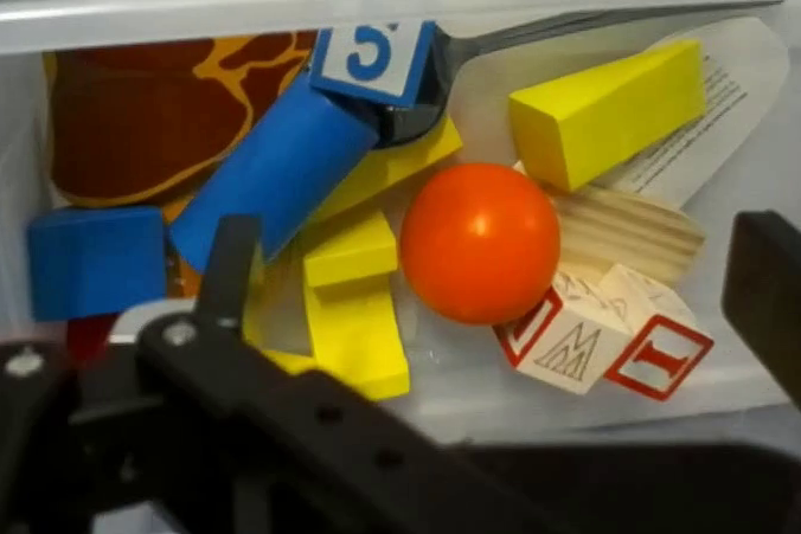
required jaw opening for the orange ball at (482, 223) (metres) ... 0.05
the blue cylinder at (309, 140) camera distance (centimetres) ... 23
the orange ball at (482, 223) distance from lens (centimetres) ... 26
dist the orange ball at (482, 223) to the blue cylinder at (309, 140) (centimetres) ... 6
